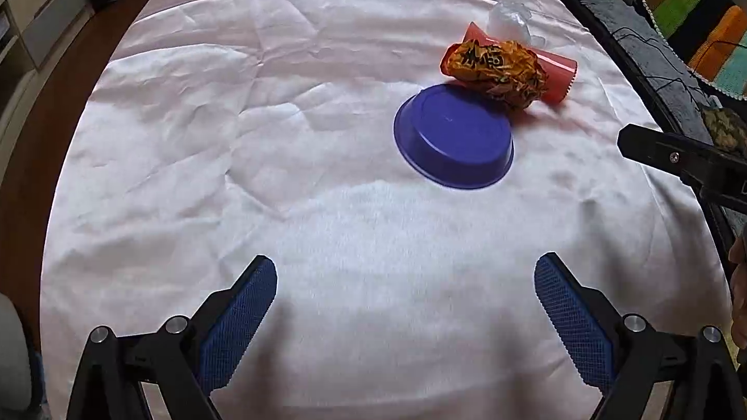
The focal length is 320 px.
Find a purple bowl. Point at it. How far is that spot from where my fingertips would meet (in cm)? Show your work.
Where the fingertips would meet: at (407, 251), depth ≈ 13.1 cm
Purple bowl: at (451, 132), depth ≈ 17.8 cm
Ahead = object depth − fingertip depth = 17.8 − 13.1 = 4.7 cm
Right of the fingertips ≈ 2.5 cm
Down from the fingertips ≈ -5.5 cm
Total distance = √(ahead² + right² + down²) = √(4.7² + 2.5² + (-5.5)²) = 7.7 cm
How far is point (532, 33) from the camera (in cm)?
28.1
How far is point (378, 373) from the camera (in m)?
0.117
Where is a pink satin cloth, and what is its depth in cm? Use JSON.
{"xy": [405, 370], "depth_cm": 11.9}
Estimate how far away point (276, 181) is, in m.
0.156
